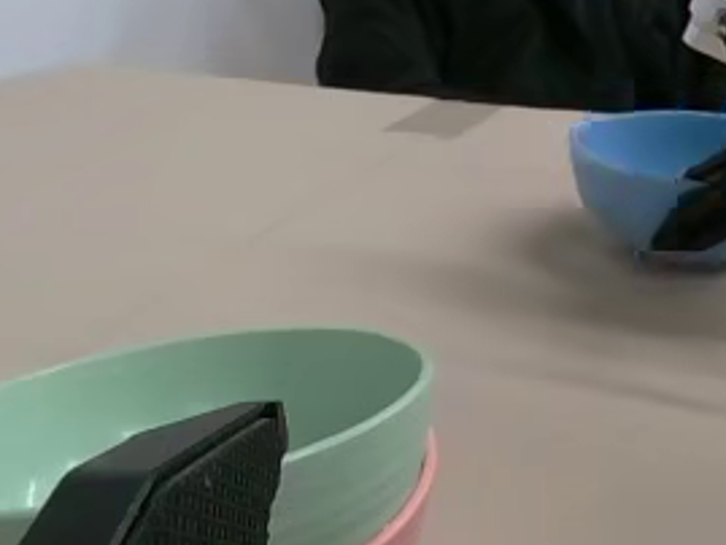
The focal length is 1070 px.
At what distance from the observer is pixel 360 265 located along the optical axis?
1.834 feet

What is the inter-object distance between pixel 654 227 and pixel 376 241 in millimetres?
156

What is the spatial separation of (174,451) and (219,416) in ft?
0.040

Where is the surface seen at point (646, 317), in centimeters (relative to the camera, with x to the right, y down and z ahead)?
(13.0, 2.0, 47.6)

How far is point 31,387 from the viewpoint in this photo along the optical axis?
1.090ft

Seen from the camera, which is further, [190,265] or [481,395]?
[190,265]

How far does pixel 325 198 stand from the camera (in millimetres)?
665

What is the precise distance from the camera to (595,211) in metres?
0.540

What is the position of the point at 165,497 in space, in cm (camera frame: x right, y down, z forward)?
(-1.4, 1.6, 7.8)

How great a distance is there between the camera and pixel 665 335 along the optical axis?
0.458 m

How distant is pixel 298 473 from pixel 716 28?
0.990 feet

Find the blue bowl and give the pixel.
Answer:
[630, 165]

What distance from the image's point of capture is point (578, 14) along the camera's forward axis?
103.7 centimetres

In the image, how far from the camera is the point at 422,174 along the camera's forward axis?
707mm

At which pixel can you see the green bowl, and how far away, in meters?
[349,451], 0.235 meters

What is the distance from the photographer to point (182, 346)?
1.129ft

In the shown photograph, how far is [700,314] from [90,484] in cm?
43.2
